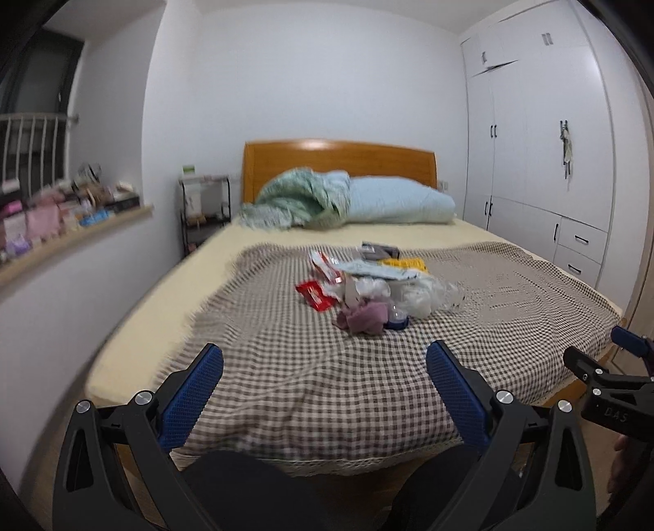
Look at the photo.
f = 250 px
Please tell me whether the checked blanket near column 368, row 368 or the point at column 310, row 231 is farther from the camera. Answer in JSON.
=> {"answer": "point at column 310, row 231"}
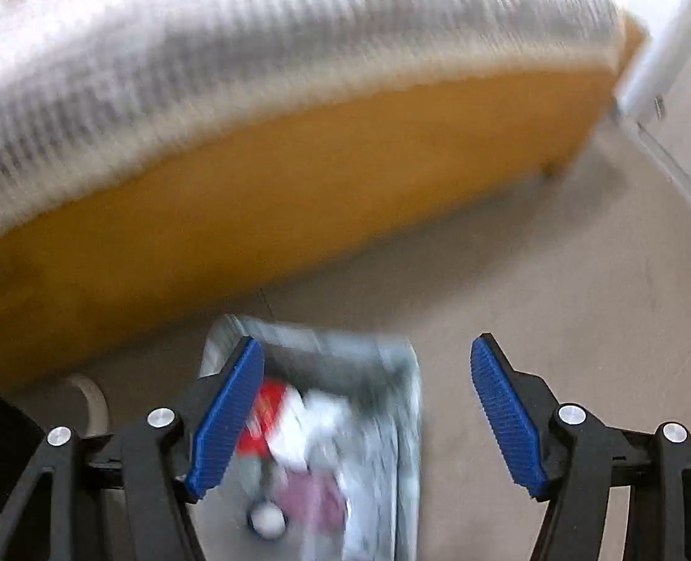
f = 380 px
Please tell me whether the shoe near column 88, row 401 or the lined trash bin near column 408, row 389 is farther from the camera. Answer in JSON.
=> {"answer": "shoe"}
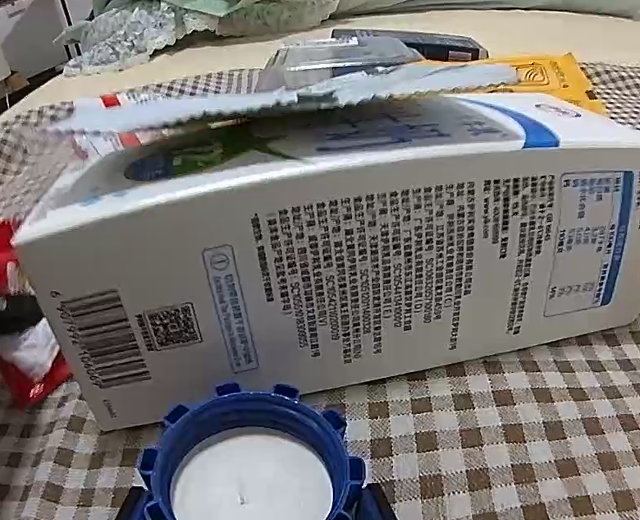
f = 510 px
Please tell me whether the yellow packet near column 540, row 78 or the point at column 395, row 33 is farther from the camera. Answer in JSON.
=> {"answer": "point at column 395, row 33"}
